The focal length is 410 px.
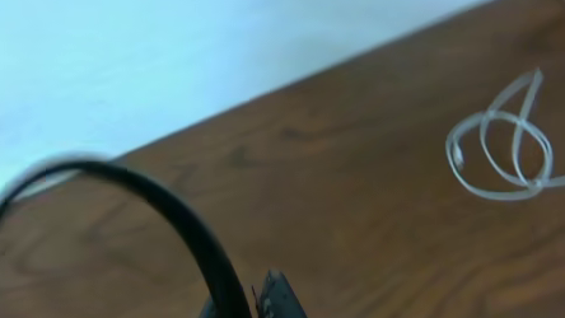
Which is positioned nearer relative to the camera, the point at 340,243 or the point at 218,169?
the point at 340,243

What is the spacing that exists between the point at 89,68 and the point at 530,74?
1.693 feet

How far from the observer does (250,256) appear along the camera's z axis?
484mm

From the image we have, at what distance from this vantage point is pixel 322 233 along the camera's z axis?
1.576 feet

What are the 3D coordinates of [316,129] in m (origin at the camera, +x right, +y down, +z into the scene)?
(0.042, -0.039, 0.544)

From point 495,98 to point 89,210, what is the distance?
0.545 meters

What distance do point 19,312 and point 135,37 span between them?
390mm

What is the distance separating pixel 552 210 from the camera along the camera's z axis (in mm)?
444

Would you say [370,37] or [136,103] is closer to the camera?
[136,103]

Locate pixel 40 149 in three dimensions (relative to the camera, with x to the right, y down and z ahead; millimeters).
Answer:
(-322, -13, 521)

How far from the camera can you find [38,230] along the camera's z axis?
0.560 m

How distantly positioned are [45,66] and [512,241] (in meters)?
0.523

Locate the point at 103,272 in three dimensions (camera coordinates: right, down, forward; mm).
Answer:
(-231, 147, 512)

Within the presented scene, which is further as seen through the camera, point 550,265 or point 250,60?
point 250,60

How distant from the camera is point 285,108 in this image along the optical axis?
1.864 feet

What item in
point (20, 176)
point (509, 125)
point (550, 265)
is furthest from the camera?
point (20, 176)

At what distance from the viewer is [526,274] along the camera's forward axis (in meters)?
0.422

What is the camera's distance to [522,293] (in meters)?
0.415

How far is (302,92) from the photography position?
575 mm

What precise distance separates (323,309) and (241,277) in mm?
100

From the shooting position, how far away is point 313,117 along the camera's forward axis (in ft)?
1.814

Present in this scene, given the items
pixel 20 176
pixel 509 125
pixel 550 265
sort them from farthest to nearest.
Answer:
pixel 20 176
pixel 509 125
pixel 550 265

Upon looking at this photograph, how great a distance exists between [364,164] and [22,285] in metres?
0.480
